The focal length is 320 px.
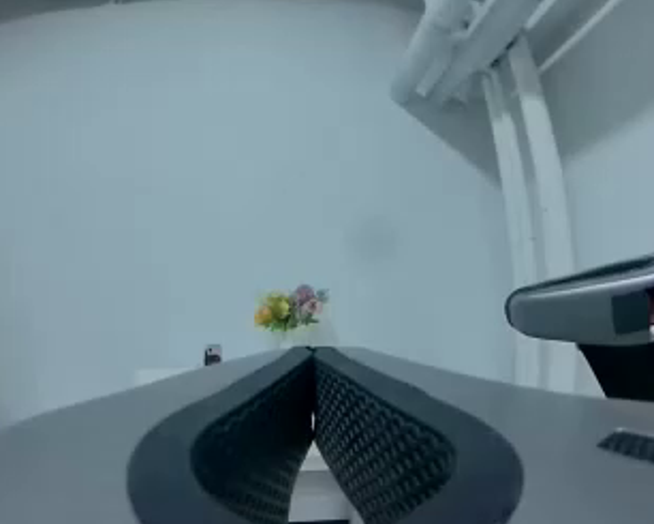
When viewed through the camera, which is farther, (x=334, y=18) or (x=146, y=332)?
(x=334, y=18)

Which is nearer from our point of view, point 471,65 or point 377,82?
point 471,65

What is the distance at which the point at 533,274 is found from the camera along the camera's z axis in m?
1.027

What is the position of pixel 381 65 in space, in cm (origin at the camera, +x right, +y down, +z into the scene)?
(29.6, -99.5, 144.4)

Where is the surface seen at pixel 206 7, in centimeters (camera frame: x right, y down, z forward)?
(-66.3, -137.1, 134.1)

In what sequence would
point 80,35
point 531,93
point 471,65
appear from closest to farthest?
1. point 531,93
2. point 471,65
3. point 80,35

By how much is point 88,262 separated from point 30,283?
12.72 inches

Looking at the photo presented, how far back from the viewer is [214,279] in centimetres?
126.0

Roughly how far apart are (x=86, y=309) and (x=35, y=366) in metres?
0.388

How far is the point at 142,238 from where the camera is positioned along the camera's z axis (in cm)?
122.8

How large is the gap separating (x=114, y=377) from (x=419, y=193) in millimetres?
1521

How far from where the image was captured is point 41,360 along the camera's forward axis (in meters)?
1.127

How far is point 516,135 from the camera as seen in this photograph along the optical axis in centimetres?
107.0

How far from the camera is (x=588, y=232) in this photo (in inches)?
40.79

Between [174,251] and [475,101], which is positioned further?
[475,101]

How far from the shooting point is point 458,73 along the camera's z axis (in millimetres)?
1217

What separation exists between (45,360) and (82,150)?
3.161 feet

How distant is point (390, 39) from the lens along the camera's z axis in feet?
4.815

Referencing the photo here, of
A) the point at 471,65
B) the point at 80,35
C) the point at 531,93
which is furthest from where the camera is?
the point at 80,35

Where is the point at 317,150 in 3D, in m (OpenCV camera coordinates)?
(-0.040, -0.487, 1.358)

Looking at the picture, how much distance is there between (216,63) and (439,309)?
5.091 feet

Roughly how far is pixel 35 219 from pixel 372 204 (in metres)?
1.554

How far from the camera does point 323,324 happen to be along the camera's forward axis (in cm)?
130.3
